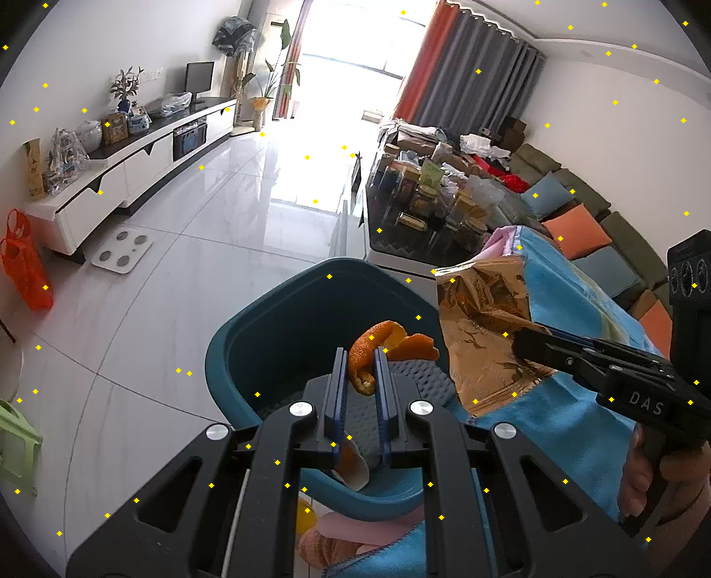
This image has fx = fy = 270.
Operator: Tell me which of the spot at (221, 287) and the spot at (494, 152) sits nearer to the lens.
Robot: The spot at (221, 287).
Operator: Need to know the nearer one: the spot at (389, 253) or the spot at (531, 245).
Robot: The spot at (531, 245).
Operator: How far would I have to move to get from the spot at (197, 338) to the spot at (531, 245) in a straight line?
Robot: 95.5 centimeters.
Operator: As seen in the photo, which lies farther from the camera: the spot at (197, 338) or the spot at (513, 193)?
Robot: The spot at (513, 193).
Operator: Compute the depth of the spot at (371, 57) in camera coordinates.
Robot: 263.6 centimeters.
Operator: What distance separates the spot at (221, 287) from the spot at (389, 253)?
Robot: 67.2 centimeters.
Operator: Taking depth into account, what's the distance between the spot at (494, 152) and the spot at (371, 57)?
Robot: 204.2 centimeters.
